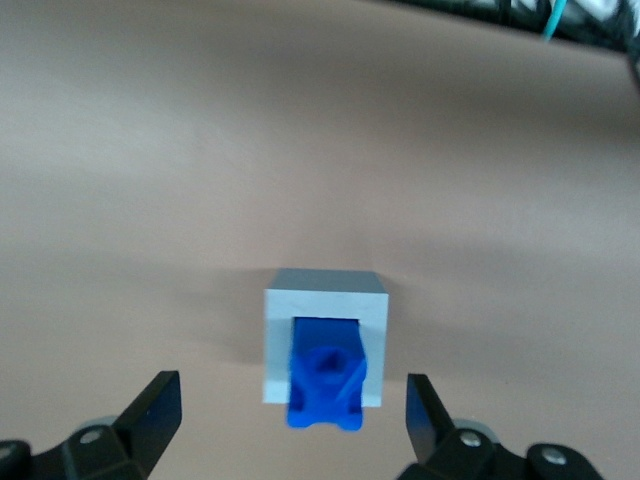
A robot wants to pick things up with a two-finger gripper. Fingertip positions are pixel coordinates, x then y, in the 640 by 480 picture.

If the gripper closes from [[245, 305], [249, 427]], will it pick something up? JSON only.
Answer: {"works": false, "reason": "misses"}

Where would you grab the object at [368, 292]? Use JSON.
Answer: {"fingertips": [[262, 371], [392, 363]]}

